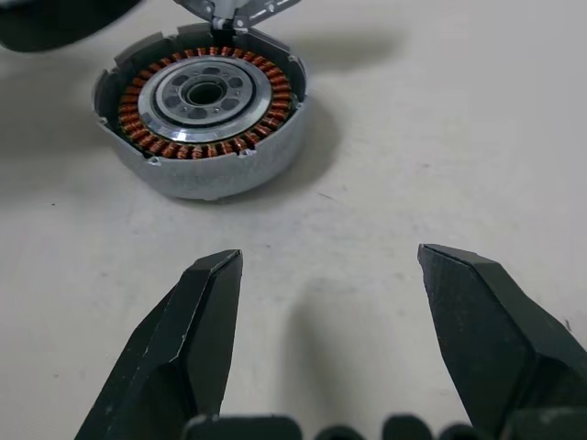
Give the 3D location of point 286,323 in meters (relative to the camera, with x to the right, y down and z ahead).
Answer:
(-0.001, 0.036, 0.126)

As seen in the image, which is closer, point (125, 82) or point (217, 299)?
point (217, 299)

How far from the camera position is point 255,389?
114 mm

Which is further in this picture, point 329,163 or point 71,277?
point 329,163

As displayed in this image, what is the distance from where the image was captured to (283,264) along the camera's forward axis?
0.14 metres

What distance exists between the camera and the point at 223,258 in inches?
3.59

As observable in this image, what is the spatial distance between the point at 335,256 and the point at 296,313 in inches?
1.11

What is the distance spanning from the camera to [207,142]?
0.15 meters

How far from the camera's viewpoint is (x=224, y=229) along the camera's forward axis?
0.15m

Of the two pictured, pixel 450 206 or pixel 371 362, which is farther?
pixel 450 206

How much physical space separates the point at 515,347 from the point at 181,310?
61mm

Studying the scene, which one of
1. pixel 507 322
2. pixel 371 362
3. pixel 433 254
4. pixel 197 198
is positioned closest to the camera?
pixel 507 322

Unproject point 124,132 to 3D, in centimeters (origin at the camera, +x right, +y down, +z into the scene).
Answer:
(-6.8, -3.7, 15.0)

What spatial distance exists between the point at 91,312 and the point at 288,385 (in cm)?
7.3

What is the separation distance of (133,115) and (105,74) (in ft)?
0.07

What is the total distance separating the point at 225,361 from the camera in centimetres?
8.2

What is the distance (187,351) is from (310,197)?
104 millimetres

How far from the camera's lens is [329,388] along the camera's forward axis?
0.12 meters

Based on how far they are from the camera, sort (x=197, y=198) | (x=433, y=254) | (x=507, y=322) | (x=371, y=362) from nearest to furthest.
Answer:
1. (x=507, y=322)
2. (x=433, y=254)
3. (x=371, y=362)
4. (x=197, y=198)

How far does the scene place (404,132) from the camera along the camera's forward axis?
0.576 feet

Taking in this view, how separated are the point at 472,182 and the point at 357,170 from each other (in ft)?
0.17

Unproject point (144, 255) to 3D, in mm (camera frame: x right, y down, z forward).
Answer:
(-55, 13, 139)

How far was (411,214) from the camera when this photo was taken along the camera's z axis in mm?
152
